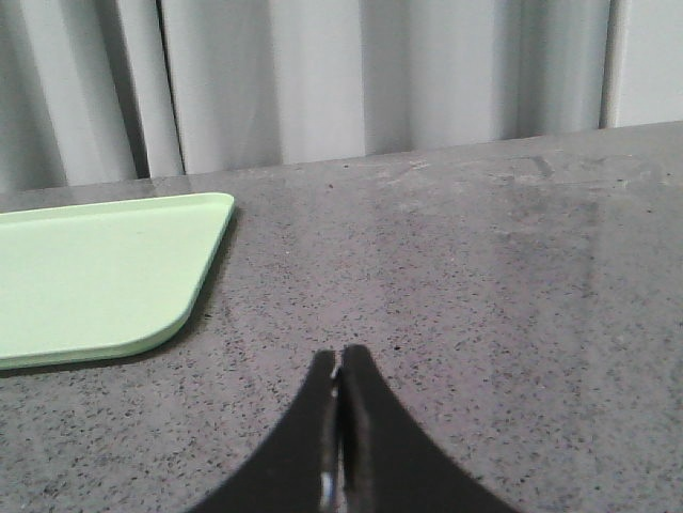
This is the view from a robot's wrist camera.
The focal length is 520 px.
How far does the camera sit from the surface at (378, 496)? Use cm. About 6.3 cm
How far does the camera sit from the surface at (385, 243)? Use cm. About 40.8 cm
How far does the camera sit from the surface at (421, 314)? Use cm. About 30.9 cm
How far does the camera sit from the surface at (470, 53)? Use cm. About 62.5 cm
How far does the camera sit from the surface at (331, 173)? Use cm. About 60.3 cm
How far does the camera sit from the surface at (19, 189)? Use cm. About 67.5 cm
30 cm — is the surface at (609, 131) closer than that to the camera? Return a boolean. False
